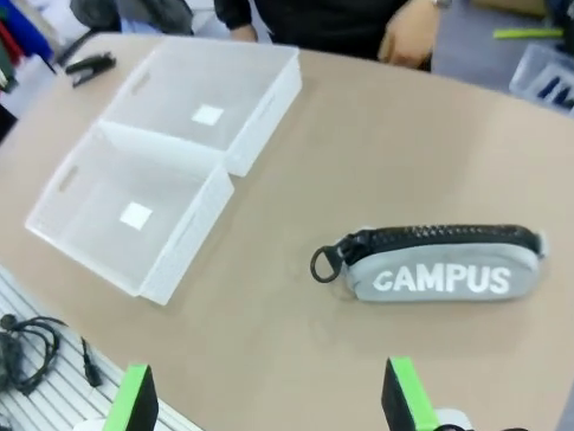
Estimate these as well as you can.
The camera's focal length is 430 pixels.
1. Please compare the point at 167,308 and the point at 554,307 and say which is nearer to the camera.
point at 554,307
2. Which is closer to where the photo was taken from, the point at 211,121 or the point at 202,242?
point at 202,242
3. Verify: the point at 367,139 has smaller depth from the camera than the point at 455,359. Yes or no?
No
